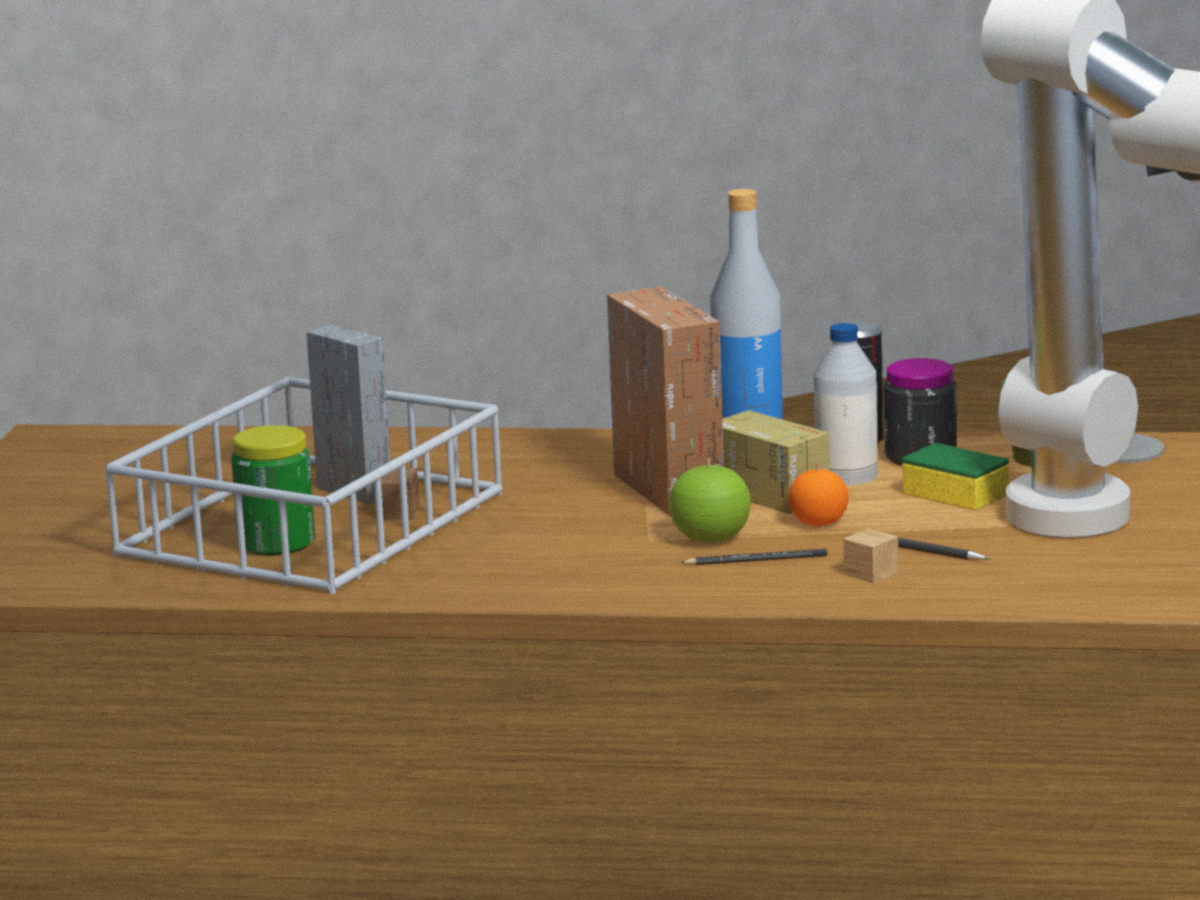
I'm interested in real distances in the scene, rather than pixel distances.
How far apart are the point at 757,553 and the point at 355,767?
1983mm

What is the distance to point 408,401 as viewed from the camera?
3681mm

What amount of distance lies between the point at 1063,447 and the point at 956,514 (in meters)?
0.16

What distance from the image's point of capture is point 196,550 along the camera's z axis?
3.46 m

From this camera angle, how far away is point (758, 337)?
366.4 cm

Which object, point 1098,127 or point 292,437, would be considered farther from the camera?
point 1098,127

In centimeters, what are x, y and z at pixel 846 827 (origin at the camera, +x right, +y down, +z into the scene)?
(36.5, 55.8, 502.2)

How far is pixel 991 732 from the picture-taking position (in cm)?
533.5

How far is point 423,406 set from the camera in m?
6.63

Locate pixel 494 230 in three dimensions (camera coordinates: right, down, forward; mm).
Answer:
(-205, -427, 6598)

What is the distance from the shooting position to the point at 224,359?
639.7 centimetres

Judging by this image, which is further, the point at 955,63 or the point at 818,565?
the point at 955,63

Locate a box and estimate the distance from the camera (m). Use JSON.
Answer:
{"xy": [771, 455], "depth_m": 3.562}

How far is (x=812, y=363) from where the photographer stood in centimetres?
703.5

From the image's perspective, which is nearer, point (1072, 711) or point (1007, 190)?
point (1072, 711)

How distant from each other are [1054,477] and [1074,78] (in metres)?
0.43

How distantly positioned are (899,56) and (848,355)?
3.41 metres

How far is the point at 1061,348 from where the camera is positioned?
11.209ft

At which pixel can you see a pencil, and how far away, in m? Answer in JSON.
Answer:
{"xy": [757, 557], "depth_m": 3.431}
